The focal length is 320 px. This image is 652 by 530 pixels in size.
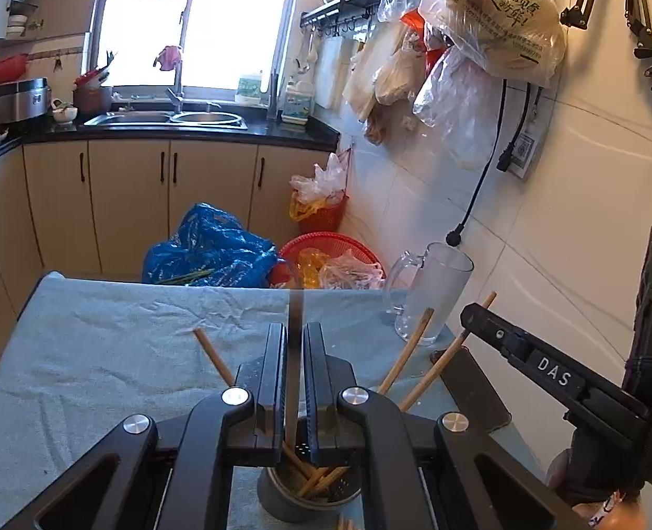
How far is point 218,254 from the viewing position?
75.4cm

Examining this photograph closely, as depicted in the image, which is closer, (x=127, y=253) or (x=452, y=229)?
(x=452, y=229)

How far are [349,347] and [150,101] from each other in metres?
1.678

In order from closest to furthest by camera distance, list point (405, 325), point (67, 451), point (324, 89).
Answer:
point (67, 451)
point (405, 325)
point (324, 89)

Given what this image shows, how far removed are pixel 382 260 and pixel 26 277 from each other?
1559 millimetres

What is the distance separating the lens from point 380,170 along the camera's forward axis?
3.334 ft

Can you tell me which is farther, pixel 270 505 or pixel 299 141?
pixel 299 141

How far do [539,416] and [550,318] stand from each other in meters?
0.186

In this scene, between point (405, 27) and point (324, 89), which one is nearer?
point (405, 27)

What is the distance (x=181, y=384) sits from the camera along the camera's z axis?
0.334 metres

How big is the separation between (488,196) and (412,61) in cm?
41.0

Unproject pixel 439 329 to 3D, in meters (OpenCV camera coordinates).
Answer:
(0.188, 0.106, 0.504)

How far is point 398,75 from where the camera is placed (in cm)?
73.7

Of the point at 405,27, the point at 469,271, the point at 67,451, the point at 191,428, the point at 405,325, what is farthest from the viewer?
the point at 405,27

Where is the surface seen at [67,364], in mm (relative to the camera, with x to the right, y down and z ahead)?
(-315, 130, 288)

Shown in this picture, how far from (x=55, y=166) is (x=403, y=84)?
1370mm

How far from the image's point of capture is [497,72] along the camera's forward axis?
436mm

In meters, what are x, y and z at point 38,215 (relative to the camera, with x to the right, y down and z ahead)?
(-1.317, -0.214, 1.023)

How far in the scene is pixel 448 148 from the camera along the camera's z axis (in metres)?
0.587

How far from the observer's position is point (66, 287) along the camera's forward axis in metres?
0.386

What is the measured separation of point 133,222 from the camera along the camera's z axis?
4.012 feet

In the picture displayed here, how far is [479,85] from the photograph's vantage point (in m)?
0.528

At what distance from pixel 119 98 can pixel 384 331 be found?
178.2 centimetres
